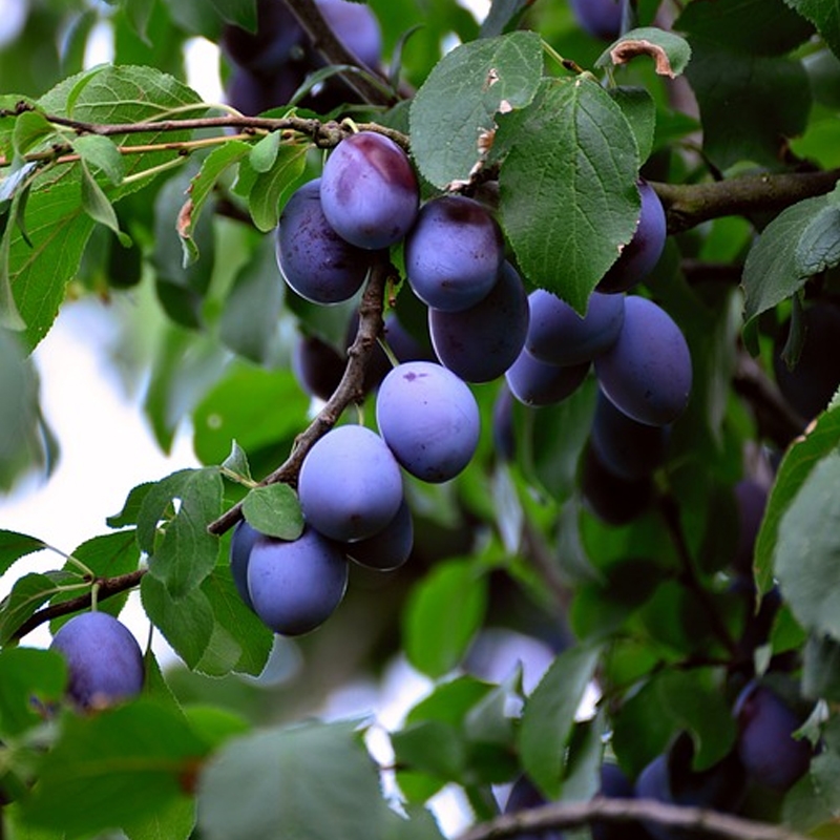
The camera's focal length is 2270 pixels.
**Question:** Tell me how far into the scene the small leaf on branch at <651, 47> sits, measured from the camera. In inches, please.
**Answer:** 28.4 inches

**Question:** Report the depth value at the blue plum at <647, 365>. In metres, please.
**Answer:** 0.779 metres

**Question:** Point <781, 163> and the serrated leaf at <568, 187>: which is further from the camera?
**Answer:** Point <781, 163>

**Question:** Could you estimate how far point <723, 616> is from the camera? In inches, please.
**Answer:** 40.5 inches

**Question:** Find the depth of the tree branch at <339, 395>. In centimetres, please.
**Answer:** 69.8 centimetres

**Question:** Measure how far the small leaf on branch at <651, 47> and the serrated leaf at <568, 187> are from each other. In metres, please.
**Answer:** 0.057 metres

